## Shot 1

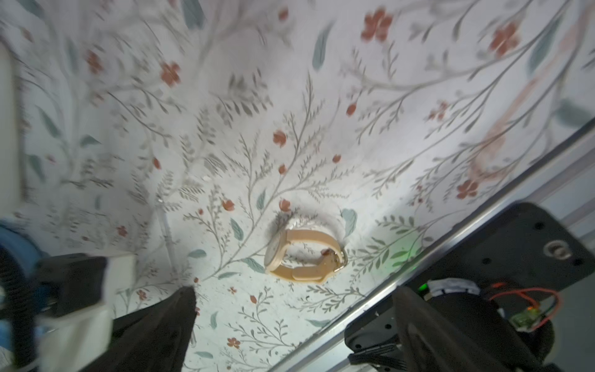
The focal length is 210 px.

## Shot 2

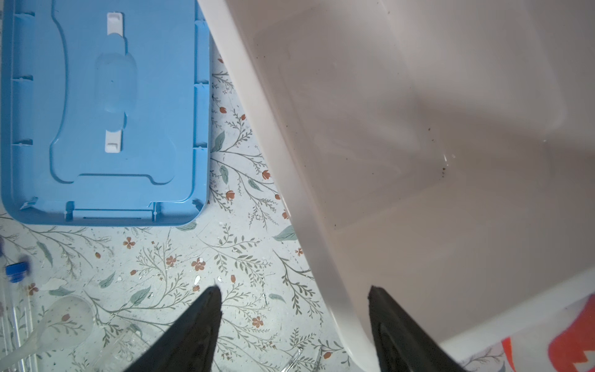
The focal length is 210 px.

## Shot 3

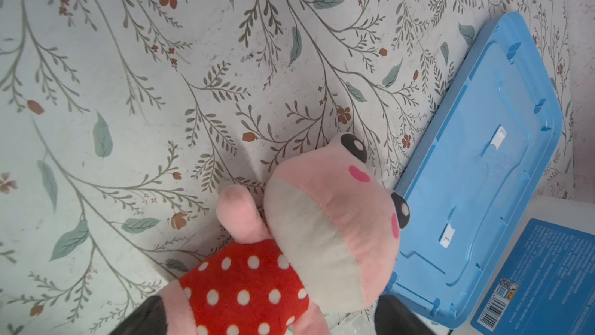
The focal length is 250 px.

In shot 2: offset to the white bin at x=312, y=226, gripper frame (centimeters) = right 1.0 / up 2.3 / forward 2.1
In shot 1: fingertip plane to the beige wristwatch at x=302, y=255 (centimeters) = 9.0
